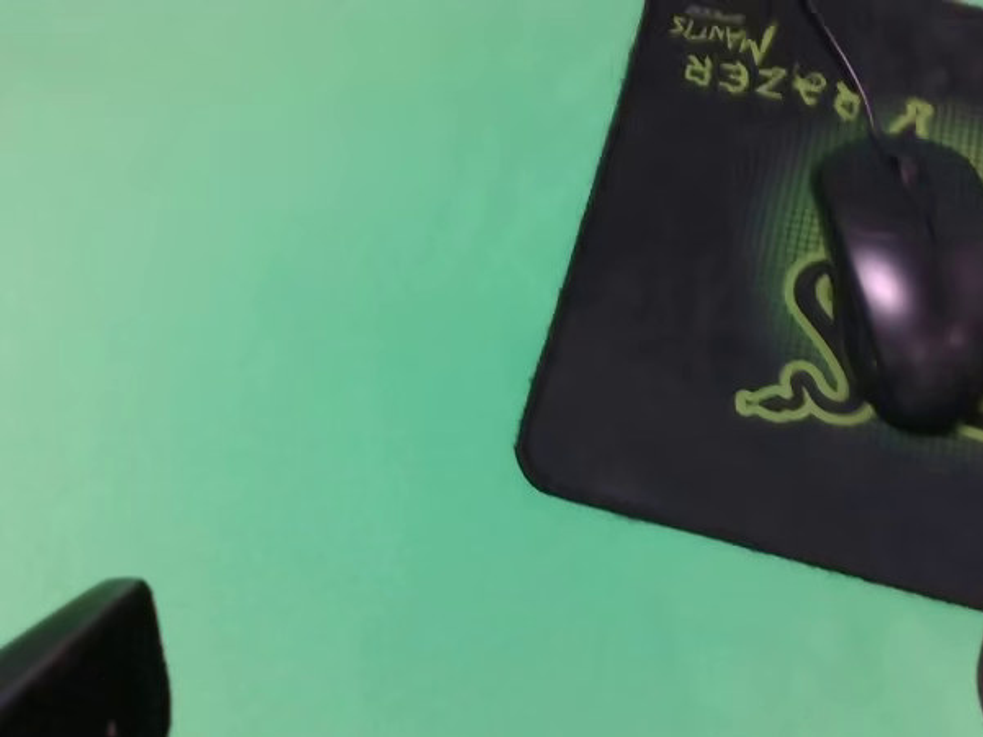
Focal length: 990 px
Is the black mouse located at 910,224 sitting left or right of the fingertips? Return JSON. Answer: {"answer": "right"}
how much further does the gripper need to advance to be level with the black mouse located at 910,224
Give it in inches. Return JSON. Answer: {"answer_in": 9.3}
